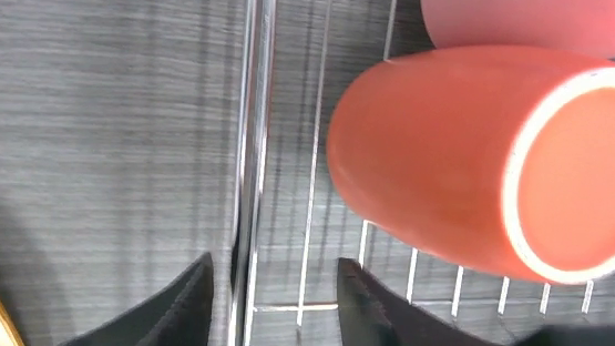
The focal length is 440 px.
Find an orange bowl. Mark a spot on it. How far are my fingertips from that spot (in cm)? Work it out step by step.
Where the fingertips would meet: pixel (279, 265), depth ≈ 14.9 cm
Orange bowl: pixel (493, 156), depth ≈ 10.7 cm
Ahead = object depth - fingertip depth = 10.7 - 14.9 = -4.2 cm
Right of the fingertips ≈ 5.4 cm
Down from the fingertips ≈ -3.2 cm
Distance = √(ahead² + right² + down²) = √((-4.2)² + 5.4² + (-3.2)²) = 7.6 cm
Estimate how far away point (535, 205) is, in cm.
10.9
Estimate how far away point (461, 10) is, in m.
0.171
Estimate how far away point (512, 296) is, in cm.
28.1
